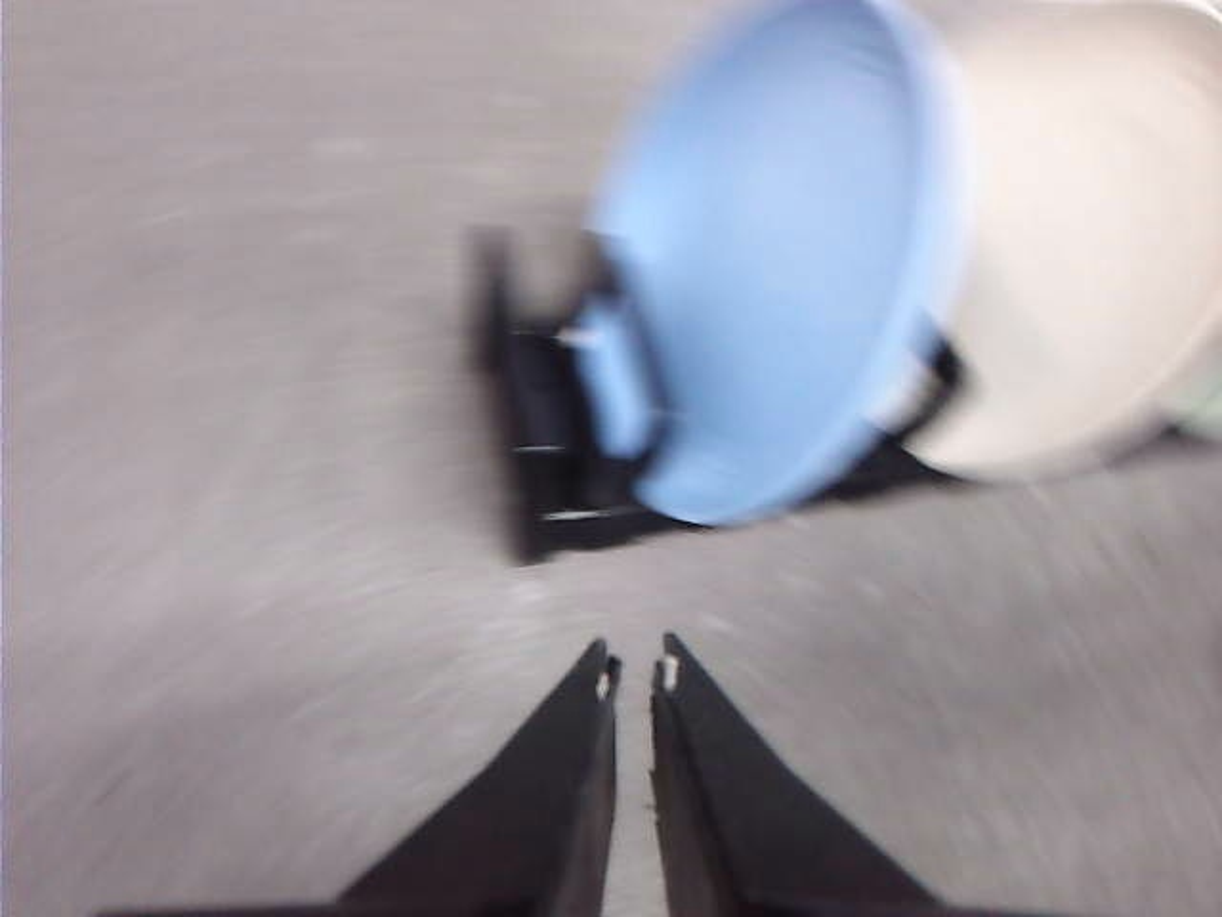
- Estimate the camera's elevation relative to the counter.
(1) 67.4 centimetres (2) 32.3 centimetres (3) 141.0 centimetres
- (2) 32.3 centimetres
